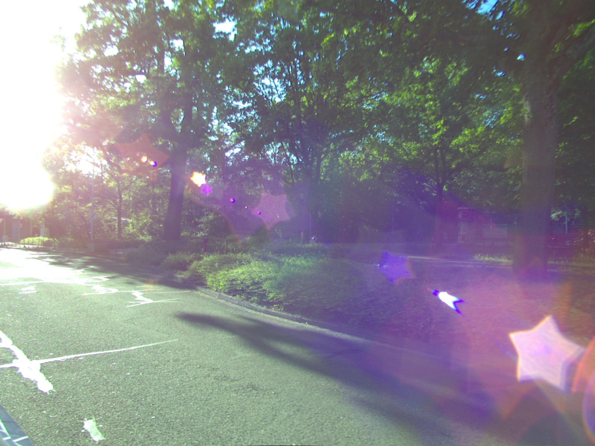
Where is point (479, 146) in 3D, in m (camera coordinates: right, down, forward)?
(8.06, -3.27, 16.71)

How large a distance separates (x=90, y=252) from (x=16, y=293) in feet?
89.3

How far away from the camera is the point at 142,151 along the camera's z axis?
68.7ft

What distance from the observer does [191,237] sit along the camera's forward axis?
3362cm

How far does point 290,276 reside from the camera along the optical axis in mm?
8222

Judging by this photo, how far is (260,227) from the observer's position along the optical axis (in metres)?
43.6

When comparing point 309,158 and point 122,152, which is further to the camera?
point 122,152

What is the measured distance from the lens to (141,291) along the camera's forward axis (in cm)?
1102

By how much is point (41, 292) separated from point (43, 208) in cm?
4103

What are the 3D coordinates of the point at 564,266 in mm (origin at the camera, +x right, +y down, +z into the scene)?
(8733, 1385, 12464)

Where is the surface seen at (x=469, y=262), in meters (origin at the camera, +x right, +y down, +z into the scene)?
(6.99, 1.56, 15.36)

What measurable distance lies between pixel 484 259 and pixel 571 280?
378 inches

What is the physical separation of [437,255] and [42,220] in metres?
47.9

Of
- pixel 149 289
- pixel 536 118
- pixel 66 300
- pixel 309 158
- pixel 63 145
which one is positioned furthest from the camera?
pixel 63 145

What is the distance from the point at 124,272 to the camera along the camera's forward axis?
17678 millimetres

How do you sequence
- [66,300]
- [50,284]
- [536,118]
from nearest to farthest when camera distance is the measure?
[536,118]
[66,300]
[50,284]

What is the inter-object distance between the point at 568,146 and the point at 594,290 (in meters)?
9.32

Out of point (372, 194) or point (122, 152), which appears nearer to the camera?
point (122, 152)

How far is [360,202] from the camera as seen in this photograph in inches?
1311

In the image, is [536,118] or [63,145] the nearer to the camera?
[536,118]

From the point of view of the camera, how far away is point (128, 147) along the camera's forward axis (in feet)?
71.0

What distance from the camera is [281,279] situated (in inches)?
317

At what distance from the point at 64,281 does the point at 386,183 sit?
75.8 feet
